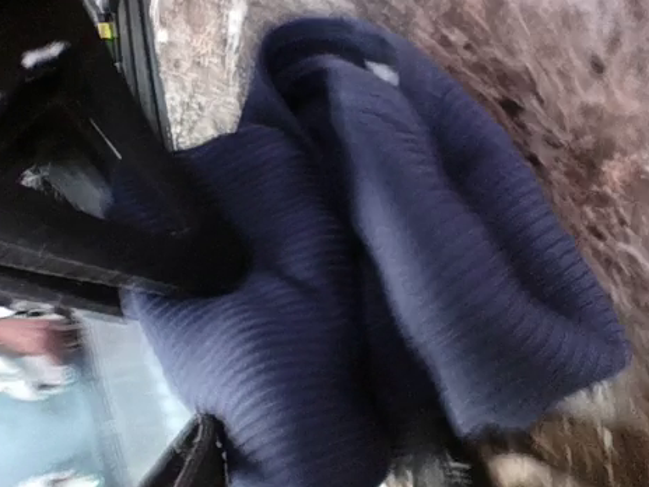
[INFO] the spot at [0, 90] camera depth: 7.4 cm
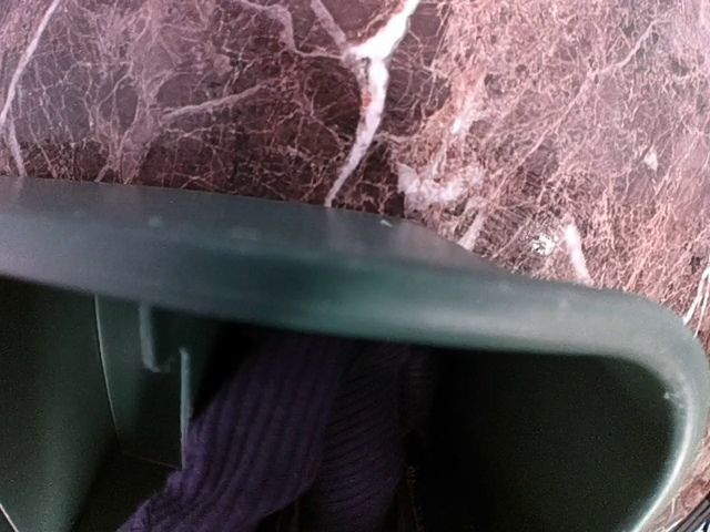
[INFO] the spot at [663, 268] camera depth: 11.4 cm
